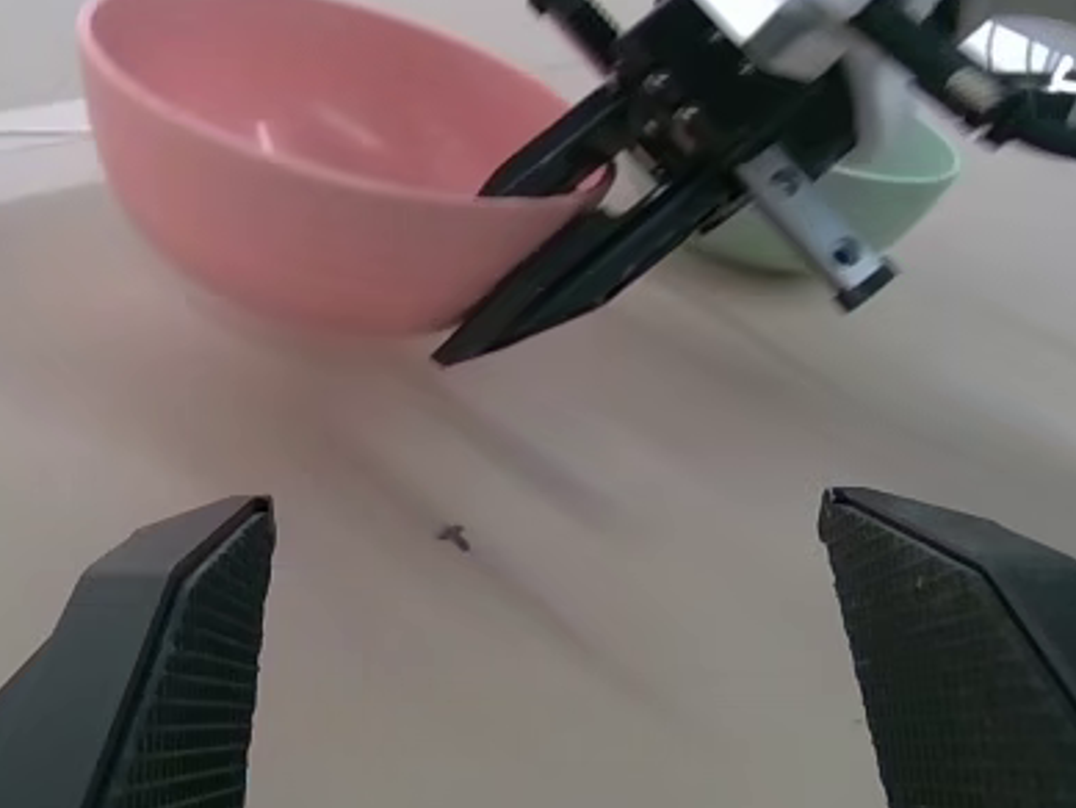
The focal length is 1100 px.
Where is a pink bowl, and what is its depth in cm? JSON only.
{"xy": [305, 200], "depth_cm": 23.4}
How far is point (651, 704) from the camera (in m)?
0.236
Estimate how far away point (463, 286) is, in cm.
26.5
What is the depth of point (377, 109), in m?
0.345
